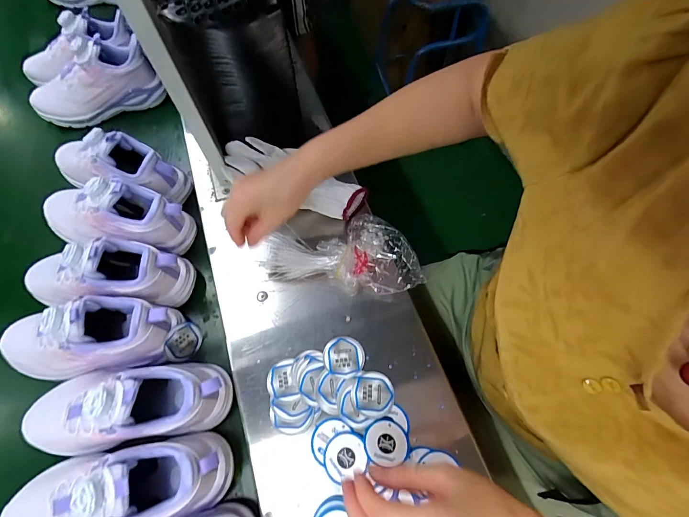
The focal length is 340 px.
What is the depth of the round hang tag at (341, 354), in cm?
41.4
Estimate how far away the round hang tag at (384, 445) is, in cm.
37.0
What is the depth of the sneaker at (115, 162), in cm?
50.6
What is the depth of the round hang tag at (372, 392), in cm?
39.4
